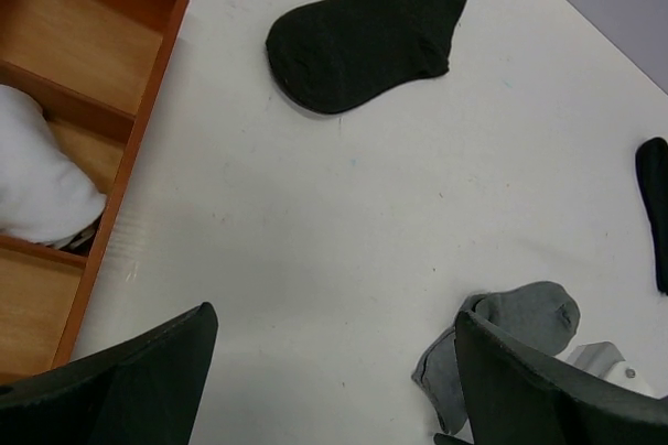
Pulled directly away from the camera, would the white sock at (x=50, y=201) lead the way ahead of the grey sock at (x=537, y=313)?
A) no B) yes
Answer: A)
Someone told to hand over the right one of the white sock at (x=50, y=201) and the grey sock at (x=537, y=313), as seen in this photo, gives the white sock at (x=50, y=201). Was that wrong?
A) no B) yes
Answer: B)
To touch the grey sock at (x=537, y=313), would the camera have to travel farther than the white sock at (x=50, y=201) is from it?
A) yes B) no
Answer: A)
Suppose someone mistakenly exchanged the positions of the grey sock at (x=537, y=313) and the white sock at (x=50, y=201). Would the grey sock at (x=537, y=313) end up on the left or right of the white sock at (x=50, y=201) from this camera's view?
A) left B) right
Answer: A)
